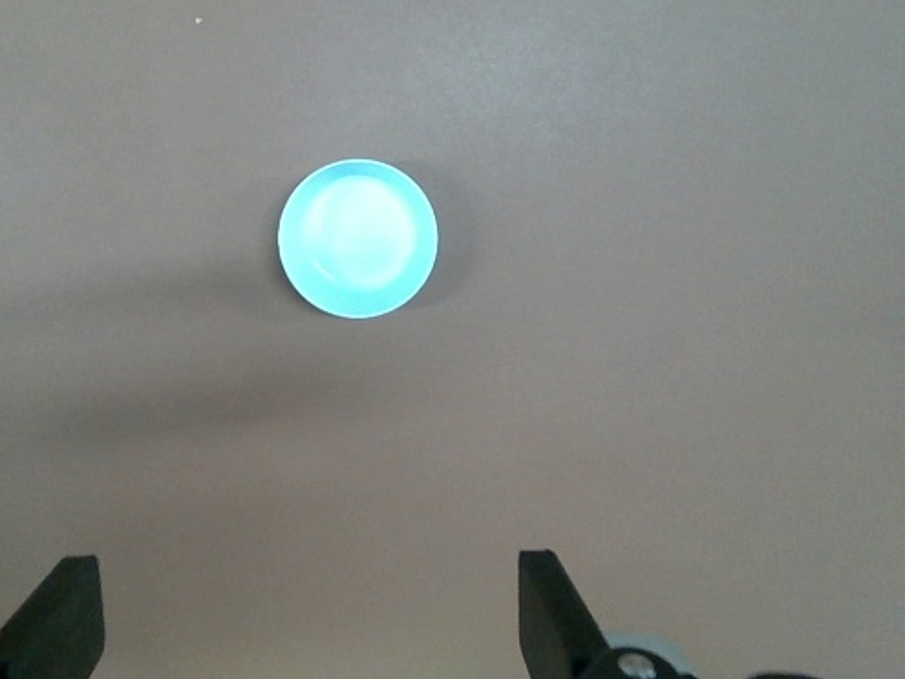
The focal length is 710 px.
Q1. Jaw opening for the blue bowl at pixel 359,229? No need to be exact.
A1. 12 centimetres wide.

